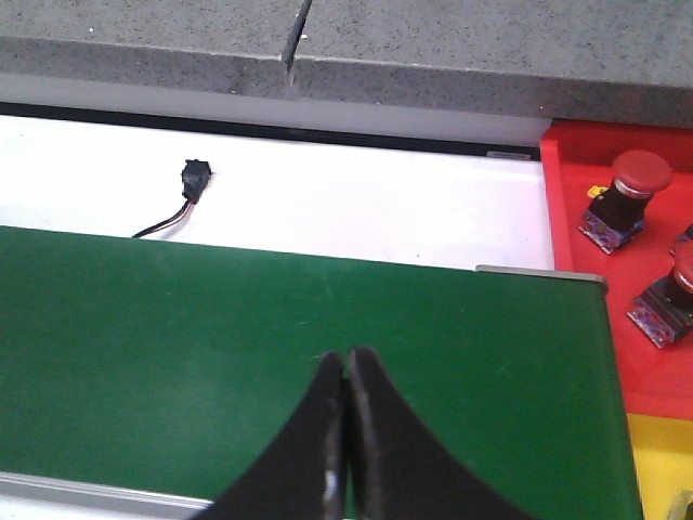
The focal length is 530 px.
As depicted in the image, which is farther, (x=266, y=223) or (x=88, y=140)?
(x=88, y=140)

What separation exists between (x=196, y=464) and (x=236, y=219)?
222 mm

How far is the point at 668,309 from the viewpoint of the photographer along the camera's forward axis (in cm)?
34.7

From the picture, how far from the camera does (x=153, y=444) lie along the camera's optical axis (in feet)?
0.895

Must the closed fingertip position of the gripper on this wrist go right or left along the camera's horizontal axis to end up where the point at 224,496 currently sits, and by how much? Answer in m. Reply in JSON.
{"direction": "left", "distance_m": 0.017}

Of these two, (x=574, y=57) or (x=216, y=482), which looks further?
(x=574, y=57)

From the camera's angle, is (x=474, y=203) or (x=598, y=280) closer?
(x=598, y=280)

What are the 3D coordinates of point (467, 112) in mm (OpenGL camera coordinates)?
(101, 110, -435)

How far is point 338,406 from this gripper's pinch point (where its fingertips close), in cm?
3.0

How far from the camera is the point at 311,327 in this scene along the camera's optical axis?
1.015 ft

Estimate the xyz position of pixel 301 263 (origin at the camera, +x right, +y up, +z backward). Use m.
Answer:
(-0.026, -0.010, -0.335)

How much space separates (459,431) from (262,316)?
0.126 m

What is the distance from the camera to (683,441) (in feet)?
1.061

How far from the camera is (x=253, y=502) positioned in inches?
2.48

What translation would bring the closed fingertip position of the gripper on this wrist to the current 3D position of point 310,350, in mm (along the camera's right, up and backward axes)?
(-21, -26, -185)

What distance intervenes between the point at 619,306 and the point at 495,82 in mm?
188

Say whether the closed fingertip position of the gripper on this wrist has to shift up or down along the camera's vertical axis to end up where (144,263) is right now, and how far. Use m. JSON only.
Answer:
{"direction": "up", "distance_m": 0.022}

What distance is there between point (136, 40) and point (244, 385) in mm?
302

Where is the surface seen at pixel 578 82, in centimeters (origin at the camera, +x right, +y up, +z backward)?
(17.5, 12.2, -39.9)

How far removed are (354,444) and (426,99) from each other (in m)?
0.380

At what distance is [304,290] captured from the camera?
1.061ft

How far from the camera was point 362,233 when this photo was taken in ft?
1.424

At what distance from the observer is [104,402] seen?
286mm

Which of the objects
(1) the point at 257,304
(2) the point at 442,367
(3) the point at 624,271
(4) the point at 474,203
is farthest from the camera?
(4) the point at 474,203

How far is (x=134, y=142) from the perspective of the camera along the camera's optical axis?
0.501 metres

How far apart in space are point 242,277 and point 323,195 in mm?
152

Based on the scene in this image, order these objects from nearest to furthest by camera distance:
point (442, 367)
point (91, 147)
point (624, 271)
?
point (442, 367), point (624, 271), point (91, 147)
